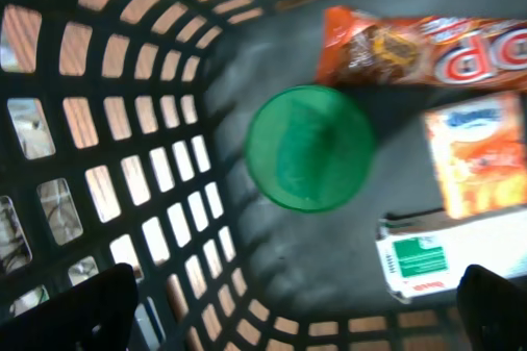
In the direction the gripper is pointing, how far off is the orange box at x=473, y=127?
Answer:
0.123 meters
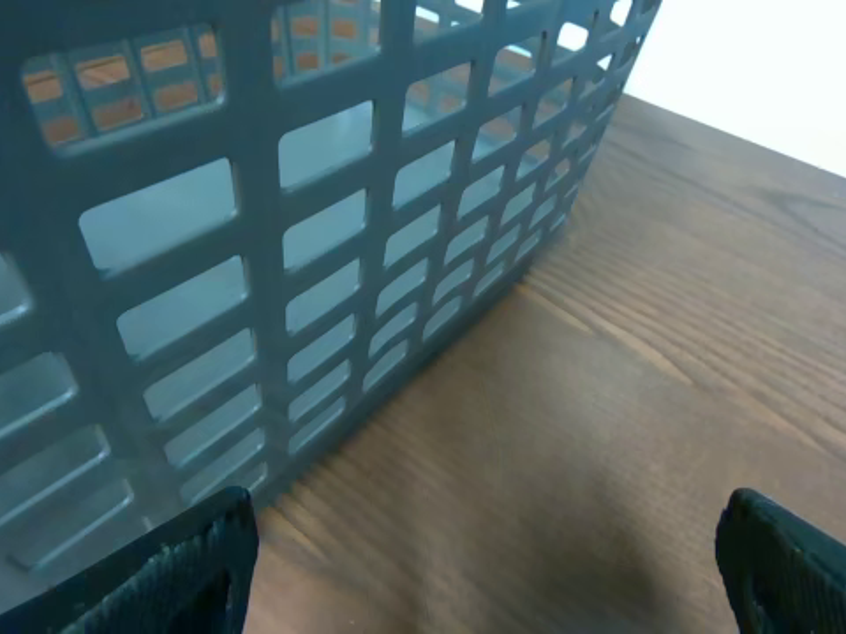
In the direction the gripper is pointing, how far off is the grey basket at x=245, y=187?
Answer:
0.036 meters
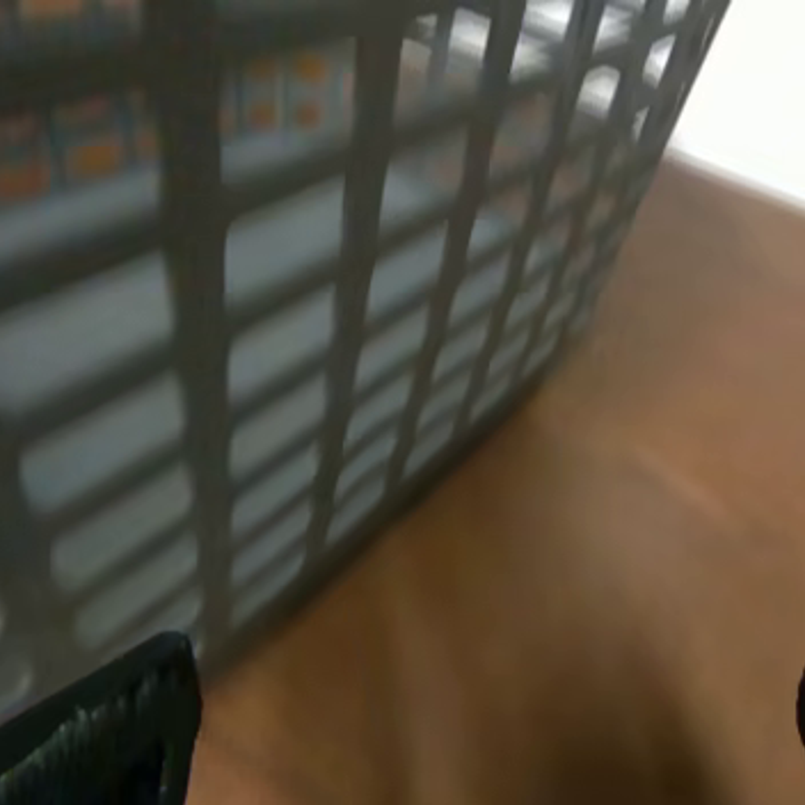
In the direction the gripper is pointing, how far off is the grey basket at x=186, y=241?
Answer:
0.035 meters
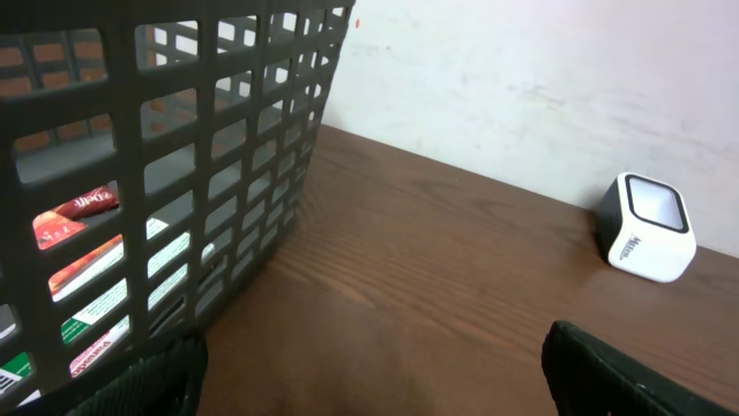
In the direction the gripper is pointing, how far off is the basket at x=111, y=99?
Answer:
0.040 meters
